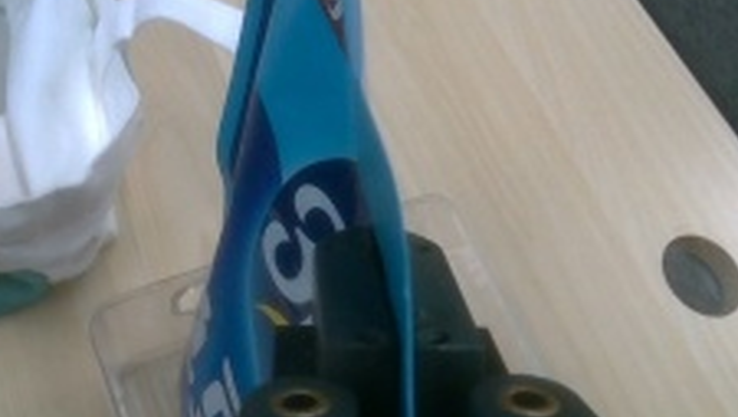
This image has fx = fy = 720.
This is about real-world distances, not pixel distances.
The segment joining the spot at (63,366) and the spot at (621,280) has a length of 293 mm.
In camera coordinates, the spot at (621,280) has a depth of 404 mm.
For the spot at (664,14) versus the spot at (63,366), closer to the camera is the spot at (63,366).
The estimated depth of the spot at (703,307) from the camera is 410 mm.
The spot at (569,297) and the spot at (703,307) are 81 mm apart.
